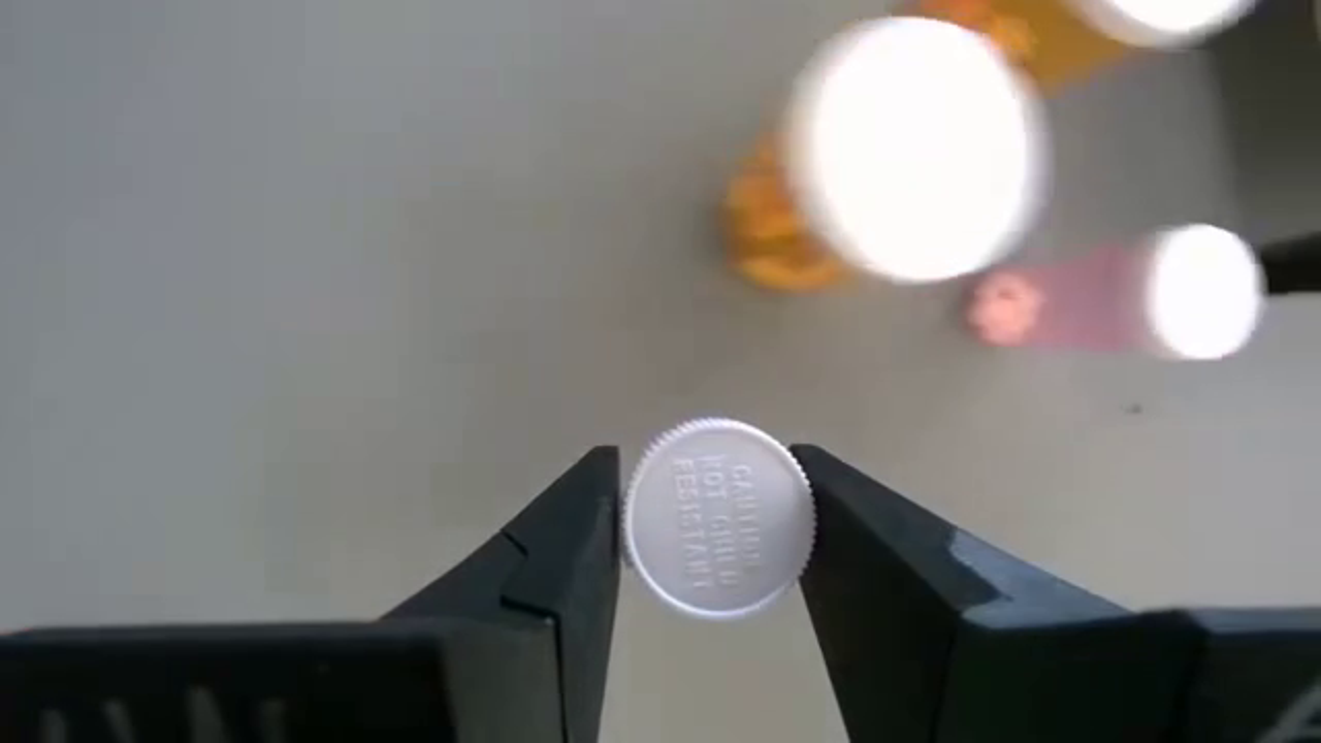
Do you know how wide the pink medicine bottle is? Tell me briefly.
Close to 2.2cm.
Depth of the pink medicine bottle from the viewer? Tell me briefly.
Estimated at 14.2cm.
